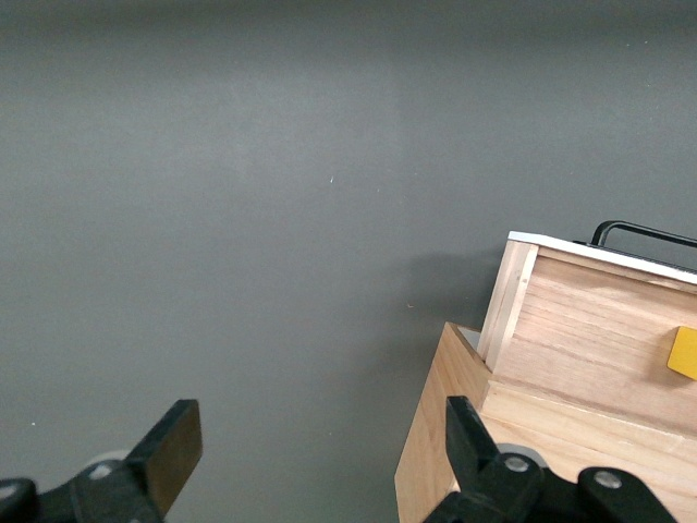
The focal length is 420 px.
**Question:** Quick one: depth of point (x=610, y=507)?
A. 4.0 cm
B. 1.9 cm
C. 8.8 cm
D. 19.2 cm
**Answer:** C

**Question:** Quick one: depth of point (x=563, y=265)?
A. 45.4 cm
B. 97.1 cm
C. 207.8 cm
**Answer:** A

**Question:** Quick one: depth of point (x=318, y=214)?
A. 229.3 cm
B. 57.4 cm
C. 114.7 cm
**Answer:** B

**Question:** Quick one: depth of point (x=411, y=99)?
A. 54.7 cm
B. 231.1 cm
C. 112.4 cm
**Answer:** A

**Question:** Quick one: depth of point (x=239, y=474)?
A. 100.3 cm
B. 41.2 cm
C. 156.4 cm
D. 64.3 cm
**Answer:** D

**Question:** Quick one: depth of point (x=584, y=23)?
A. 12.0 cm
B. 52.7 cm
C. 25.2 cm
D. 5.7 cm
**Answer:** B

